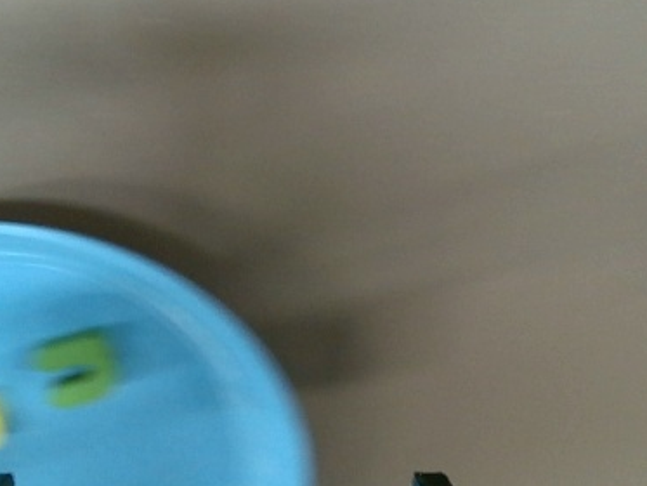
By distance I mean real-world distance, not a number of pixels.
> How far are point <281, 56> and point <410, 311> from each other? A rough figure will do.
approximately 99 mm
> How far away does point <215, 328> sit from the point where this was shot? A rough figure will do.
approximately 208 mm
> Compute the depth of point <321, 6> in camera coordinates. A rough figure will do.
approximately 198 mm
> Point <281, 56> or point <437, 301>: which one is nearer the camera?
point <281, 56>
